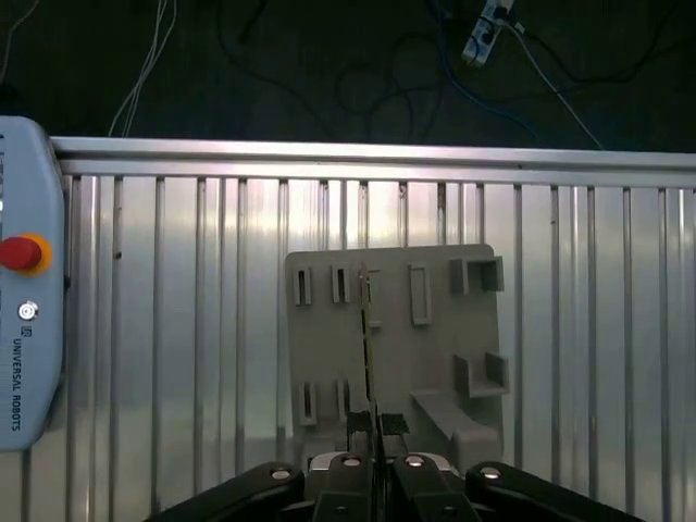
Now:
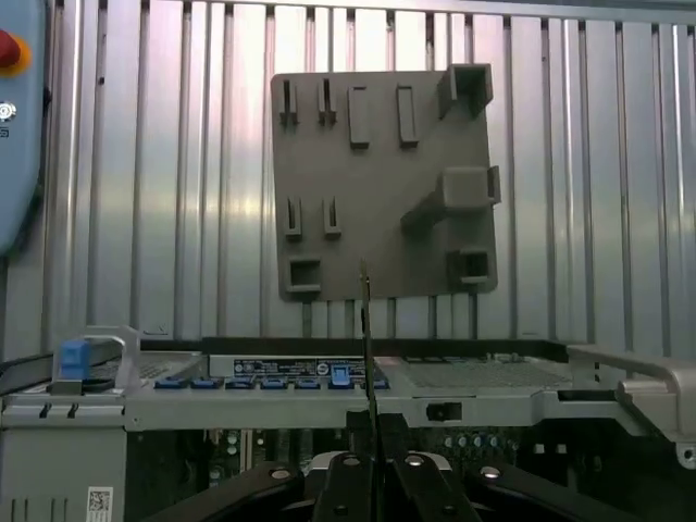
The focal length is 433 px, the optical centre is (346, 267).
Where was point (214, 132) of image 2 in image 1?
[230, 312]
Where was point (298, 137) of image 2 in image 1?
[312, 316]
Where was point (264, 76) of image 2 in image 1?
[278, 250]
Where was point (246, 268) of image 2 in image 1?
[263, 443]
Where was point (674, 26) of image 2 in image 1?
[681, 190]
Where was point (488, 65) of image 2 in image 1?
[499, 258]
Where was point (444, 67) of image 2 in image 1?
[455, 238]
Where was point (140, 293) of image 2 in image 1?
[161, 469]
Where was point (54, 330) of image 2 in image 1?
[78, 506]
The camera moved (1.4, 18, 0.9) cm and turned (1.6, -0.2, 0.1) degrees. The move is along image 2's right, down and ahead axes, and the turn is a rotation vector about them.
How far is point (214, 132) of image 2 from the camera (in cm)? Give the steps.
Same point in image 1: (230, 312)
Lens distortion: small
Corrected for the turn = (230, 312) rotated by (-1.6, 0.2, -0.1) degrees = (231, 324)
Shift in y = 324 - 132 = 192 px
Pixels from centre = 324 - 267 = 57 px
Depth = (focal length × move down - pixels from centre × move ahead) / shift = (433 × 18 - 57 × 0.9) / 192 = (7794 - 51.3) / 192 = 7742.7 / 192 = 40.3 cm
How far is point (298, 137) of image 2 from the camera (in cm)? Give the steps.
Same point in image 1: (312, 316)
Lens distortion: small
Corrected for the turn = (312, 316) rotated by (-1.6, 0.2, -0.1) degrees = (313, 328)
Shift in y = 328 - 137 = 191 px
Pixels from centre = 328 - 267 = 61 px
Depth = (focal length × move down - pixels from centre × move ahead) / shift = (433 × 18 - 61 × 0.9) / 191 = (7794 - 54.9) / 191 = 7739.1 / 191 = 40.5 cm
